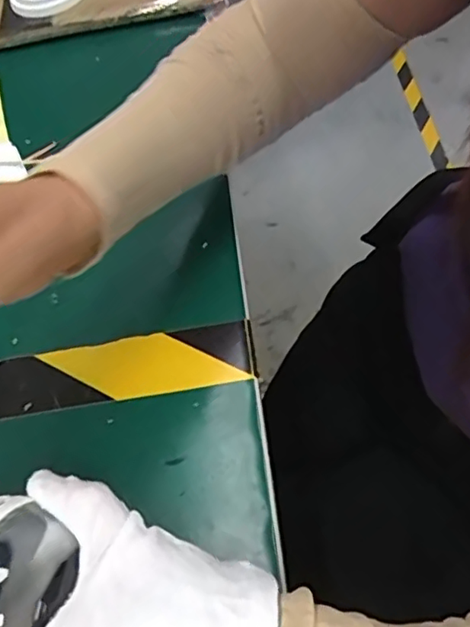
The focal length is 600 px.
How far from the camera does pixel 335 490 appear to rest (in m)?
0.50

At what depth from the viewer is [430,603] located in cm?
44.5

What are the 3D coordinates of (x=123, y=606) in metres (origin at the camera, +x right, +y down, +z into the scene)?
(-0.040, 0.104, 0.221)

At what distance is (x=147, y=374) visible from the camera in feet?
1.21

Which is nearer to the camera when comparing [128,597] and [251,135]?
[128,597]

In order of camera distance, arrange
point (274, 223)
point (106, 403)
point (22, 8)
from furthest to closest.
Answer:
point (274, 223)
point (22, 8)
point (106, 403)

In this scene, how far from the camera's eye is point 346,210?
1518mm

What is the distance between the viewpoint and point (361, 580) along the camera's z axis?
1.514ft

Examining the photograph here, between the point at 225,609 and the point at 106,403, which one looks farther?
the point at 106,403

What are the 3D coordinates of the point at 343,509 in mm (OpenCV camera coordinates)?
(89, 159, 491)

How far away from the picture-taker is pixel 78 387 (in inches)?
13.52

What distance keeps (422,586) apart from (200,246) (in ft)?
0.99

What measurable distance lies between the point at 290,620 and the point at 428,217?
325 mm

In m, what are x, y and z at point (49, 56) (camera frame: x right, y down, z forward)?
(-0.168, -0.234, 0.539)

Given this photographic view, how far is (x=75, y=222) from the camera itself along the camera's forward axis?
0.23m

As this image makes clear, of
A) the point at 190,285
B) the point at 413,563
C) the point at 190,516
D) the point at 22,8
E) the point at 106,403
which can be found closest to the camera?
the point at 190,516

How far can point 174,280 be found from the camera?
1.263 ft

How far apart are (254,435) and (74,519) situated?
0.11 meters

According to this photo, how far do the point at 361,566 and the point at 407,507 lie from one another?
0.06 metres

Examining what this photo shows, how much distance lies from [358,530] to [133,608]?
0.30 metres

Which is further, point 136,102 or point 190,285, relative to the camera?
point 190,285

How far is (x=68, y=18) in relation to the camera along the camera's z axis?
0.54m

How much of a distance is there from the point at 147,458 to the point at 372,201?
136.2cm
